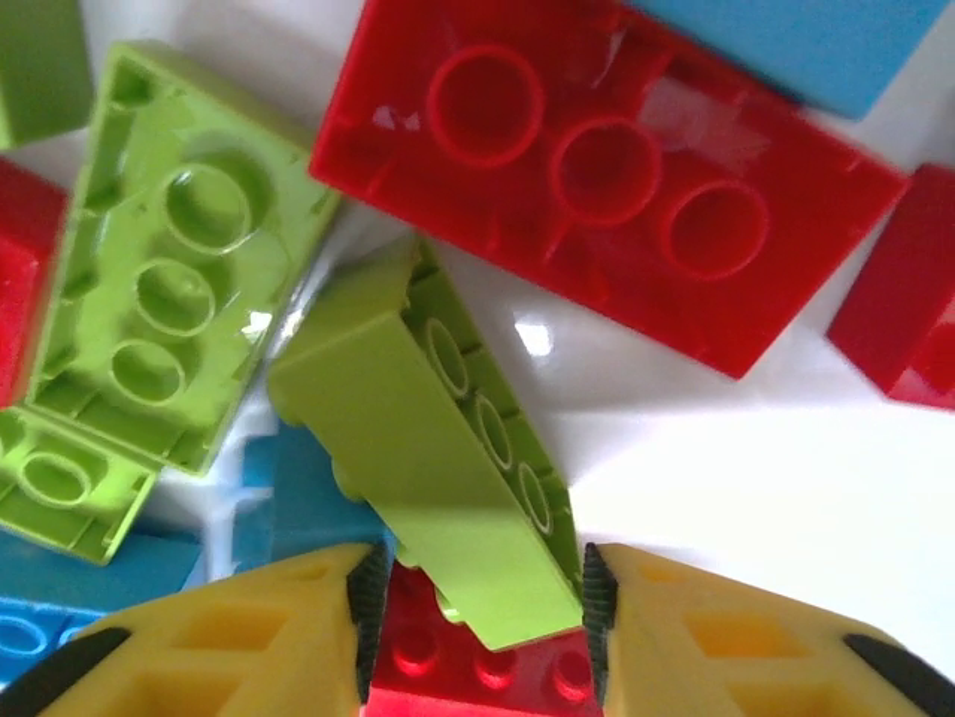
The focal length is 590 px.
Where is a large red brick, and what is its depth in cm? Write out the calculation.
Location: (612, 193)
Opposite edges: (355, 36), (833, 268)
Apparent size = sqrt((833 - 355)**2 + (268 - 36)**2) = 531 px
Real size ~ 6.4 cm
Distance from the camera = focal length * real size / apparent size = 590 * 6.4 / 531 = 7.1 cm
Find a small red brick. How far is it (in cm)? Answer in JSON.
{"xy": [478, 666], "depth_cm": 11.5}
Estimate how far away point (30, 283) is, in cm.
8.7
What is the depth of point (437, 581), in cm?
9.4
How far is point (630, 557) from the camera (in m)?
0.08
